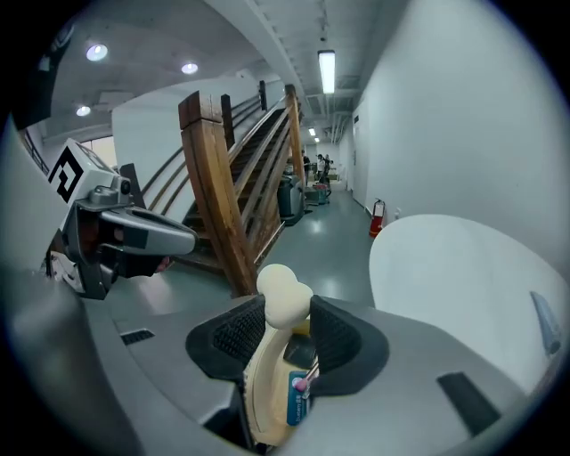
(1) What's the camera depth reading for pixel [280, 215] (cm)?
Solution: 209.3
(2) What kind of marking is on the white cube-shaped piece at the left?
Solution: A black-and-white square fiducial-style pattern
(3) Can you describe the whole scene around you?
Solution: You are in an indoor space with white walls, a grey floor and ceiling lights, seen through a wide fisheye lens. A wooden staircase rises on the left of a hallway, and a fire extinguisher stands near the right wall. In the foreground, dark gripper fingers hold a cream-coloured object, with another gripper-like device to the left.
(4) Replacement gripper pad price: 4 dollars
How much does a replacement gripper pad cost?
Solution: A replacement gripper pad costs 4 dollars.
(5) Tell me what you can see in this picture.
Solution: A gripper holds a pale, bone-shaped object in an indoor space with a wooden staircase, a long hallway and a red fire extinguisher by the wall.
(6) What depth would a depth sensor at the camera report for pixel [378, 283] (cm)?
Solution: 13.1
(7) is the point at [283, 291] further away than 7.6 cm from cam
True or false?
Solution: true
